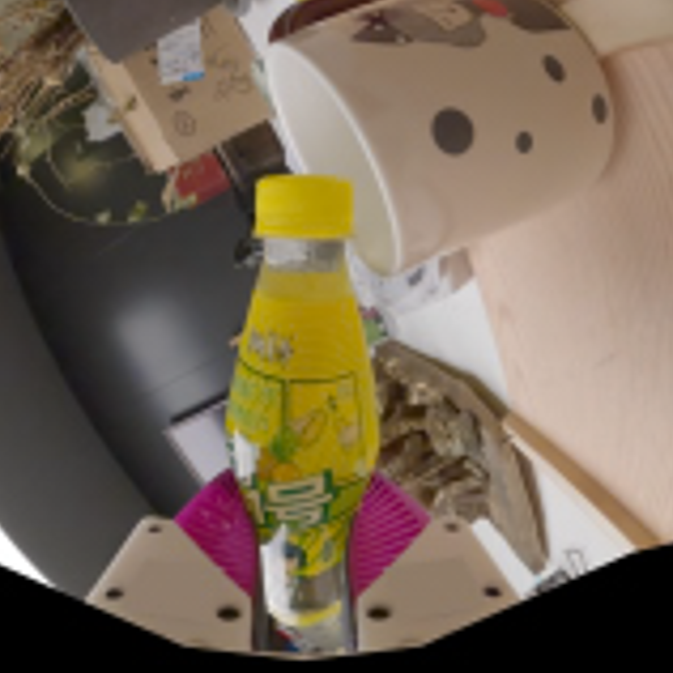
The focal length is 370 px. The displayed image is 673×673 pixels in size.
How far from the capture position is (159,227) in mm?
2144

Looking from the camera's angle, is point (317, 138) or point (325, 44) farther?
point (317, 138)

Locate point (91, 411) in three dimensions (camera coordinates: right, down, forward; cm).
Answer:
(-183.0, 58.7, 233.4)

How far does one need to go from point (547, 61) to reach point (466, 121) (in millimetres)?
40

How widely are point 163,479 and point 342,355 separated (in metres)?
2.987

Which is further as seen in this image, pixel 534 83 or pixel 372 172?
pixel 372 172

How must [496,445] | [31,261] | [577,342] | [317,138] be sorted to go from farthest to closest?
[31,261], [496,445], [577,342], [317,138]

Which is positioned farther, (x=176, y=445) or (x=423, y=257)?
(x=176, y=445)

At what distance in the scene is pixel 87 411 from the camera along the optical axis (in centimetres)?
232.8

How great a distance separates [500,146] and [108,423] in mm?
2972

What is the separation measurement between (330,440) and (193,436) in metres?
2.584

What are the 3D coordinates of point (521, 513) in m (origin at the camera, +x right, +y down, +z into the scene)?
(0.202, 0.189, 0.328)

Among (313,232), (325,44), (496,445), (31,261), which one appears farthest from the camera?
(31,261)

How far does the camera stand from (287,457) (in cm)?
10.1

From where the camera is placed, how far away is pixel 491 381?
1.196ft

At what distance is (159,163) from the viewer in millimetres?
615

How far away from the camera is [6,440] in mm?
1405

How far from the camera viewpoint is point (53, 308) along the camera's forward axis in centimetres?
213.2

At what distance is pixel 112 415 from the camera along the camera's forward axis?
2.367 metres

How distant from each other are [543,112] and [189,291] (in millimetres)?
2420

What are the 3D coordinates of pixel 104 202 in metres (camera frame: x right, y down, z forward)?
(-1.556, -0.906, 2.045)

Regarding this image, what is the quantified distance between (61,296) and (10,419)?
1.012 metres

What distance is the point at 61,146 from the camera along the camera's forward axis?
6.187 ft
